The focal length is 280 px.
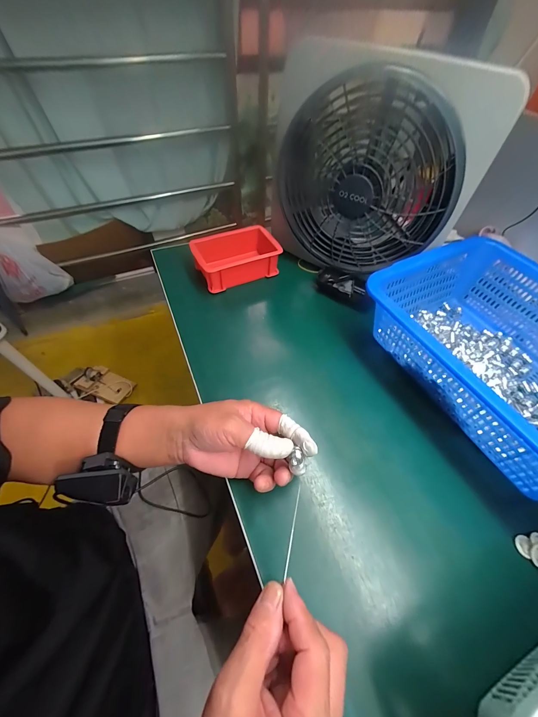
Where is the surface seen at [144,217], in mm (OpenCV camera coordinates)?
(-592, -670, 1334)

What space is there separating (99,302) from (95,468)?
1509mm

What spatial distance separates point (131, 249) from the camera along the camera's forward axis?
1.38 meters

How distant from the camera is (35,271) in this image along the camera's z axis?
1.21 metres

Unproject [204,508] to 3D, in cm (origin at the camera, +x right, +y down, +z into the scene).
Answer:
(-11.5, 26.6, 49.7)

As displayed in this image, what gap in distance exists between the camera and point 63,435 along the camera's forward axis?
0.30 m

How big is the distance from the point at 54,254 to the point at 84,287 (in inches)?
9.16

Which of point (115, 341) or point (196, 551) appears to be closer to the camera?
point (196, 551)

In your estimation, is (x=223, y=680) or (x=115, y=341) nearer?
(x=223, y=680)

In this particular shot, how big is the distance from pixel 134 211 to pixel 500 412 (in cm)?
151.9

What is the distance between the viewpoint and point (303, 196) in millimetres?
486

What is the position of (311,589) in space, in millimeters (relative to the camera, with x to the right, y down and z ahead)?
(41, 226, 273)

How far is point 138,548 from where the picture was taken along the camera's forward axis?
421 mm

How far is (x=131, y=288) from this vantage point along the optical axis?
4.987 ft

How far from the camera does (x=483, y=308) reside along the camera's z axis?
0.48 metres

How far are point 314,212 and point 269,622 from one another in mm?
517

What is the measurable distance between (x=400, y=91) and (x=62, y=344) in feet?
5.91

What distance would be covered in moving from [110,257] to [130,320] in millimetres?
376

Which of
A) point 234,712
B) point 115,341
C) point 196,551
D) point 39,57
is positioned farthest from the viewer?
point 115,341

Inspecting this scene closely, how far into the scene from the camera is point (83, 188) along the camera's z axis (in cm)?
119.0

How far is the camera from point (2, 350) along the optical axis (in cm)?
93.5

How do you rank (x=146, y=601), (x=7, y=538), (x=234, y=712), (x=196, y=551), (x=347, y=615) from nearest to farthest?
(x=234, y=712)
(x=7, y=538)
(x=347, y=615)
(x=146, y=601)
(x=196, y=551)

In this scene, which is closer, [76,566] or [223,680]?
[223,680]
